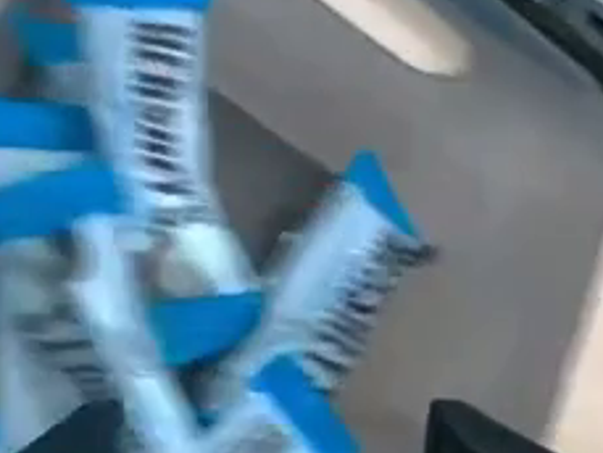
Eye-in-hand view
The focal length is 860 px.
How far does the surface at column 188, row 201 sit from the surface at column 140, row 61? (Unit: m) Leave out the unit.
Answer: 0.034
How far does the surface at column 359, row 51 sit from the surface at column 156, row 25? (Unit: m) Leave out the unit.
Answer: 0.092
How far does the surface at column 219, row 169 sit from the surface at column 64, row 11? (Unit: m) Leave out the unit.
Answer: 0.058
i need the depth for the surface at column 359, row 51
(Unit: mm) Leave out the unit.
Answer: 279
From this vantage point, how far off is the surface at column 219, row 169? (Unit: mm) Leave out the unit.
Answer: 241
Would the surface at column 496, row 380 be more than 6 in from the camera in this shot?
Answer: yes
